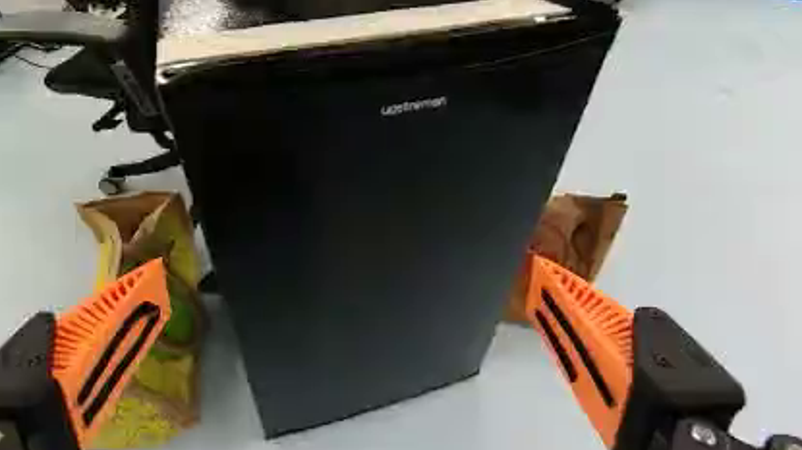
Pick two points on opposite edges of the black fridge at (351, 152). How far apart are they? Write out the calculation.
Actual size ≈ 45.5 cm
Opposite edges: (195, 200), (594, 79)
Apparent size = √((594 − 195)² + (200 − 79)²) = 417 px
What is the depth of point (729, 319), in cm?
108.8
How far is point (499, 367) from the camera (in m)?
1.01
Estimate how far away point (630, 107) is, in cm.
178.0
